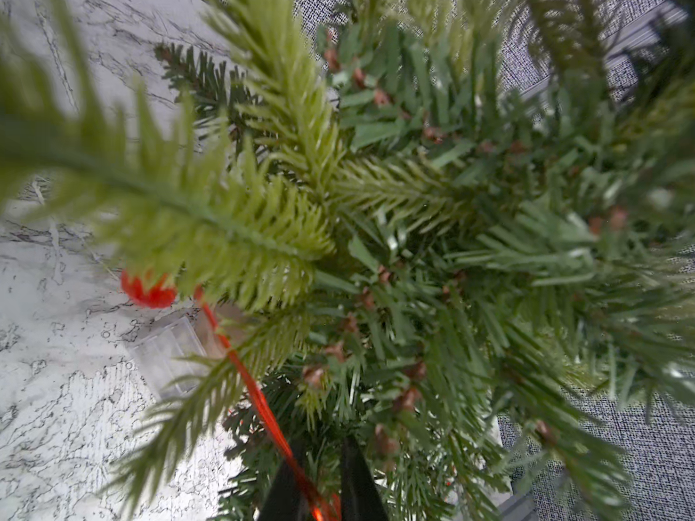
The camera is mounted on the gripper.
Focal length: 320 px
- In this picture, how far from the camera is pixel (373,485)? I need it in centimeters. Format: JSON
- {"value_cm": 7.1}
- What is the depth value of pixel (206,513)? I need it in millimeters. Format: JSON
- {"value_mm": 256}
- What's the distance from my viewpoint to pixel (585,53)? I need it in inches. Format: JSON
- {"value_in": 4.2}
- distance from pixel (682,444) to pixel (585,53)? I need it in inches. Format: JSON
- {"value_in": 27.2}
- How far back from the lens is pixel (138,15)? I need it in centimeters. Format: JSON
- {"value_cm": 34.5}
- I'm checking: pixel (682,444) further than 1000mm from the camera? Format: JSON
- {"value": false}
